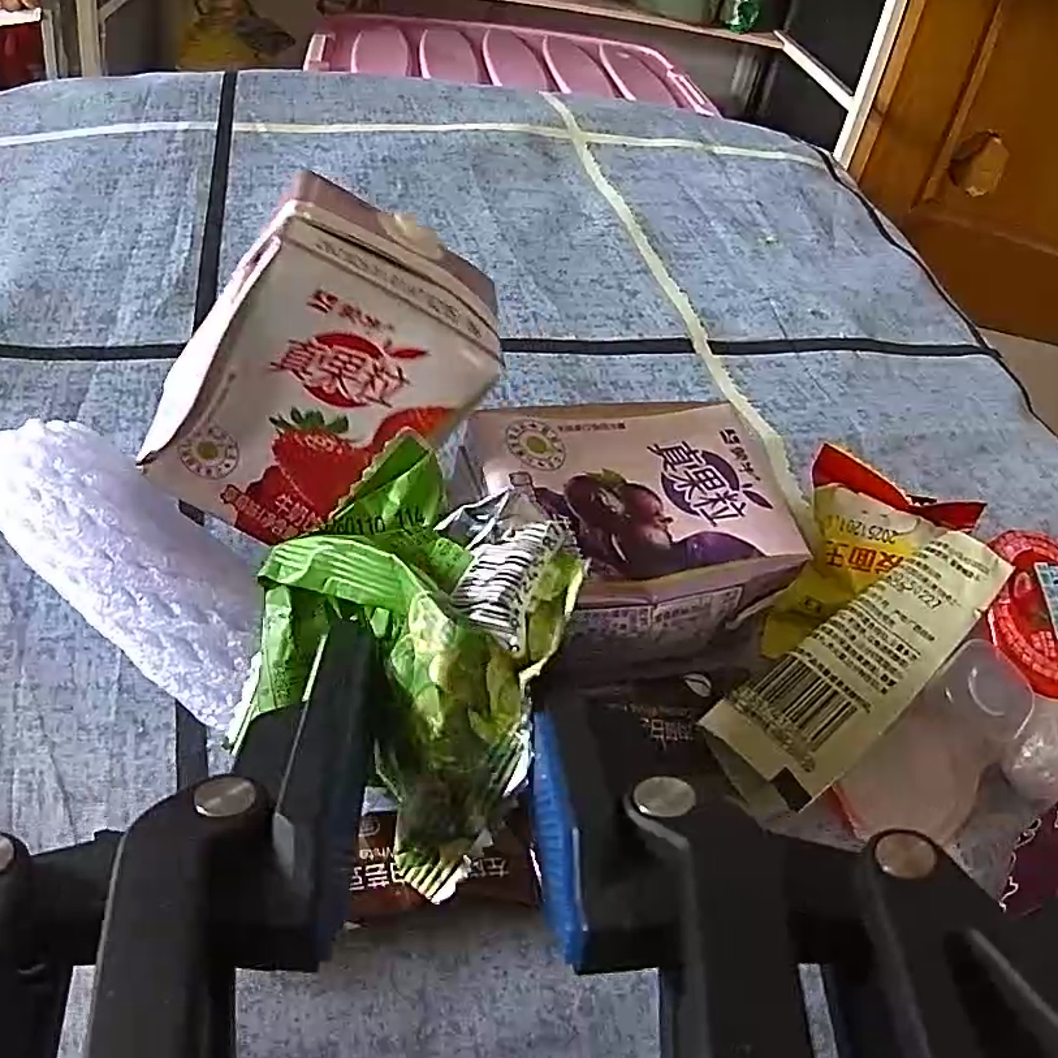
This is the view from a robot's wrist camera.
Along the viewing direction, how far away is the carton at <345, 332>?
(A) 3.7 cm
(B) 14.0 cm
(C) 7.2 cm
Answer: (B) 14.0 cm
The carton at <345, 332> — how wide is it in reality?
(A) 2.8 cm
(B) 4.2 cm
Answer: (B) 4.2 cm
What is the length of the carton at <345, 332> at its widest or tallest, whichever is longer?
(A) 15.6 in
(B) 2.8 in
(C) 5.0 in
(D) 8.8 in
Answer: (B) 2.8 in
